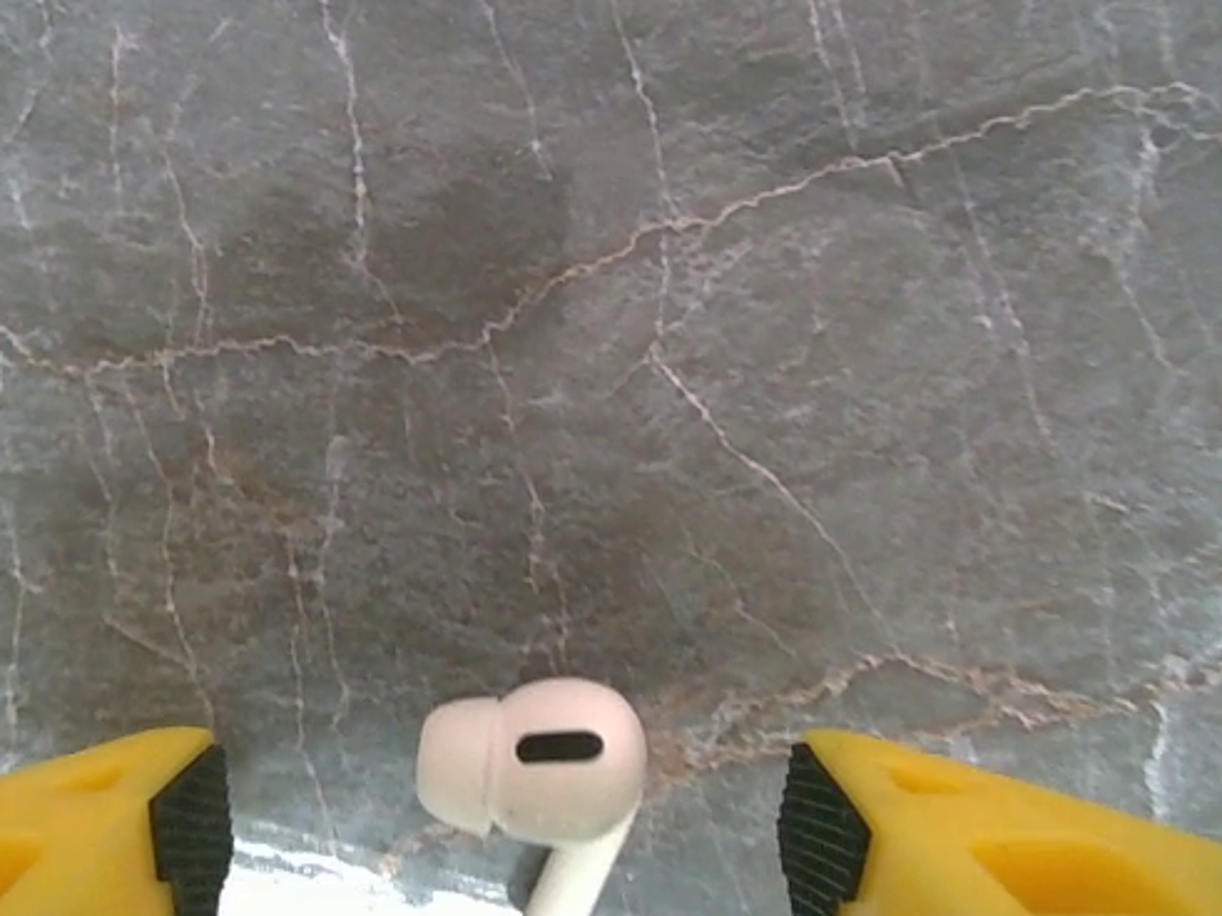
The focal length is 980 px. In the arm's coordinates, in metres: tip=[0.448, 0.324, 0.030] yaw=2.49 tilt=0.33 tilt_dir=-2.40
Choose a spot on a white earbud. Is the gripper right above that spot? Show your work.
White earbud: pixel (546, 765)
Going straight down, the gripper lands at: (506, 773)
Error right in the picture ≈ 0.004 m
Error up in the picture ≈ 0.003 m
Picture right, in the arm's axes = (cos(yaw), sin(yaw)) = (cos(2.49), sin(2.49)) = (-0.795, 0.606)
Picture up, in the arm's axes = (-sin(yaw), cos(yaw)) = (-0.606, -0.795)
Move = error right × picture right + error up × picture up = 0.004 × (-0.795, 0.606) + 0.003 × (-0.606, -0.795) = (-0.005, 0.000) m
Goal = tip + move = (0.448, 0.324) + (-0.005, 0.000) = (0.443, 0.324) m
Length of the move = √((-0.005)² + 0.000²) = 0.005 m
Lined up (within 0.02 m)? 0.005 < 0.02, so yes
